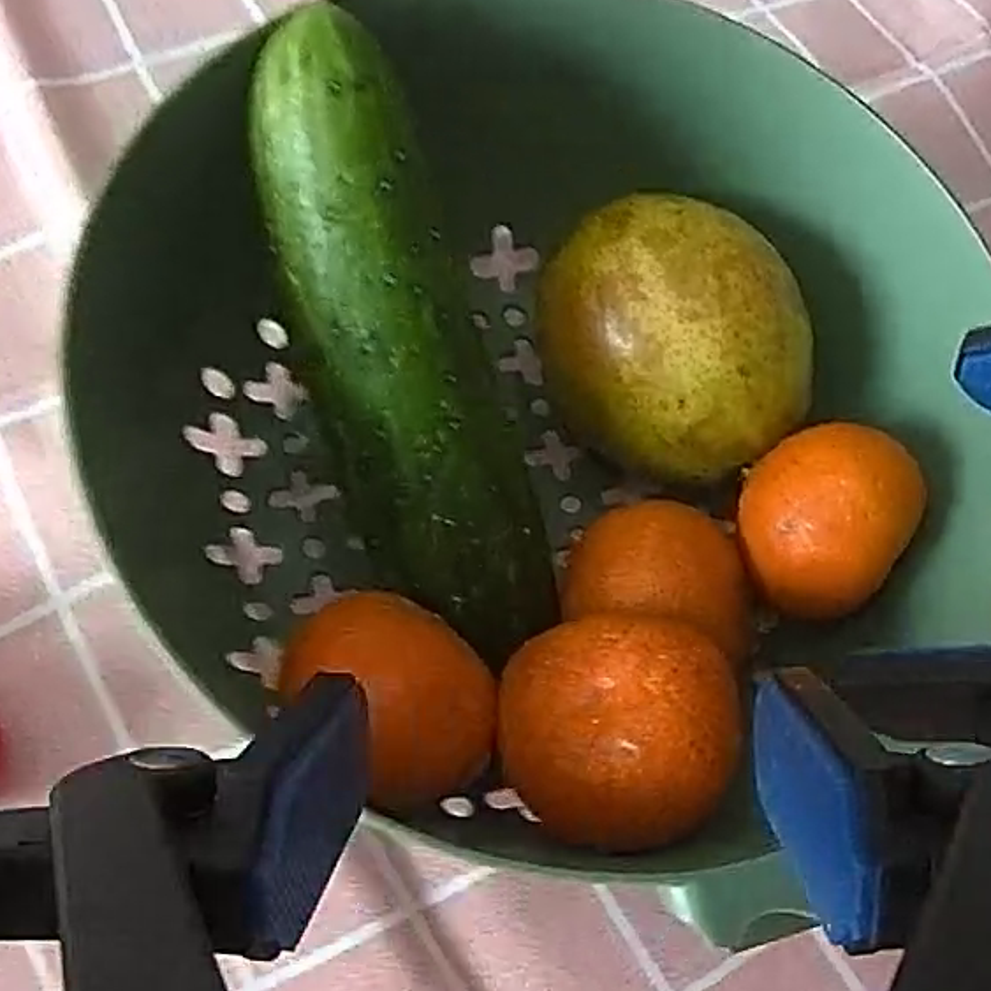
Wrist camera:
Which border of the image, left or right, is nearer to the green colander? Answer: Right.
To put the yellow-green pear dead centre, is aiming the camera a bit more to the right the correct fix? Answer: Yes.
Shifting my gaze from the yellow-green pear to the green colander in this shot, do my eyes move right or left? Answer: Right.
